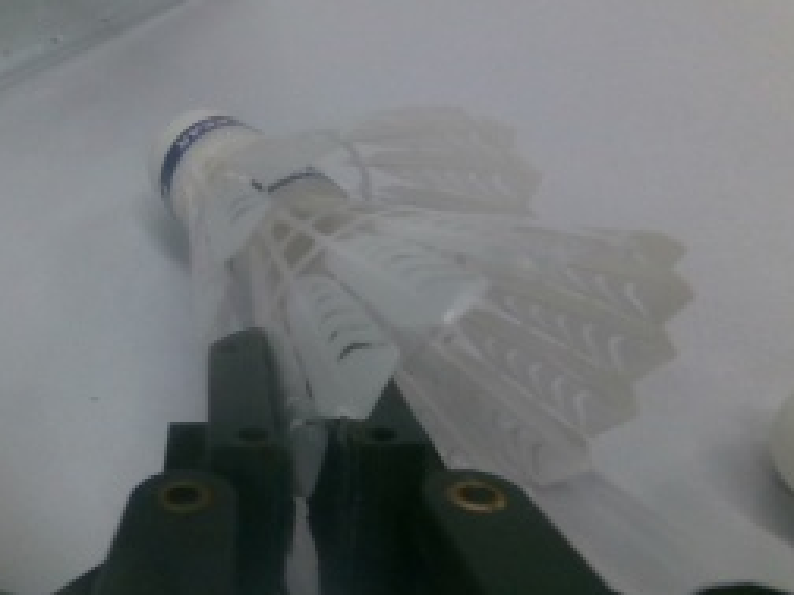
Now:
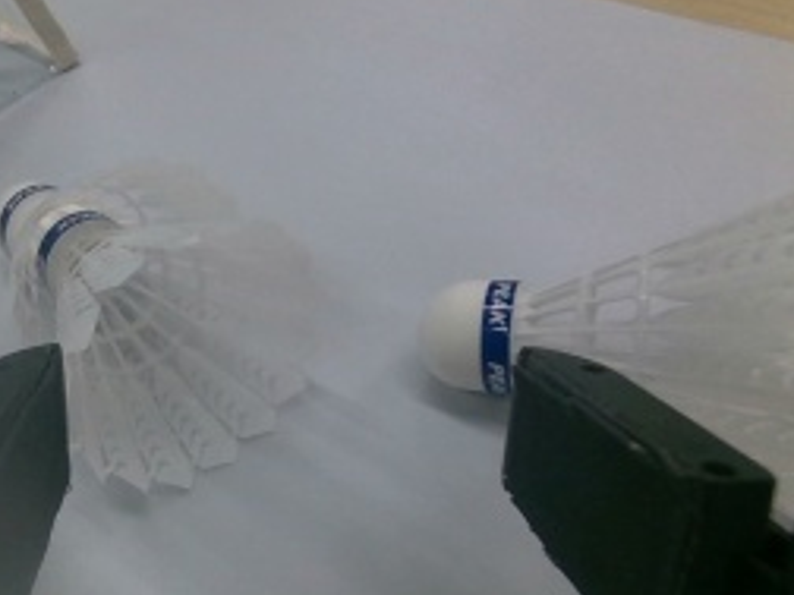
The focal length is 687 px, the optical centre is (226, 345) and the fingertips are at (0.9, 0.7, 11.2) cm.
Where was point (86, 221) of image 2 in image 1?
[299, 181]
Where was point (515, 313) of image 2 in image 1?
out of view
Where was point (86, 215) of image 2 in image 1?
[301, 172]
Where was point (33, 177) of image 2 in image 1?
[207, 105]
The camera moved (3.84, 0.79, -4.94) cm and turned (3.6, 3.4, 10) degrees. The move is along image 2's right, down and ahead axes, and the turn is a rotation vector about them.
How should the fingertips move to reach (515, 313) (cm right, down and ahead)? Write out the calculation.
In image 1: out of view, so can't triangulate
Depth: about 14.5 cm
Right of the camera = (x - centre x) * depth / focal length = (515 - 226) * 14.5 / 687 = 6.1 cm
Down from the camera = (y - centre y) * depth / focal length = (313 - 345) * 14.5 / 687 = -0.7 cm
Offset = (right, down, depth) - fingertips = (6.1, -0.7, 14.5) - (0.9, 0.7, 11.2) = (5.2, -1.4, 3.3) cm
Between the fingers? no
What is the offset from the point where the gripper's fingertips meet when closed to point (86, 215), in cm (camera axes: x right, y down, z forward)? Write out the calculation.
In image 1: (301, 172)
Lens distortion: small
Without the rotation = (301, 172) rotated by (-3.6, -3.4, -10) degrees = (233, 211)
Shift in x = 233 - 86 = 147 px
Pixels from centre = 233 - 226 = 7 px
Depth = (focal length * move right - pixels from centre * move ahead) / shift = (687 * 3.84 - 7 * (-4.94)) / 147 = (2638.08 - (-34.58)) / 147 = 2672.66 / 147 = 18.2 cm
Right of the camera = (x - centre x) * depth / focal length = (86 - 226) * 18.2 / 687 = -3.7 cm
Down from the camera = (y - centre y) * depth / focal length = (215 - 345) * 18.2 / 687 = -3.4 cm
Offset = (right, down, depth) - fingertips = (-3.7, -3.4, 18.2) - (0.9, 0.7, 11.2) = (-4.6, -4.1, 7.0) cm
Between the fingers? no
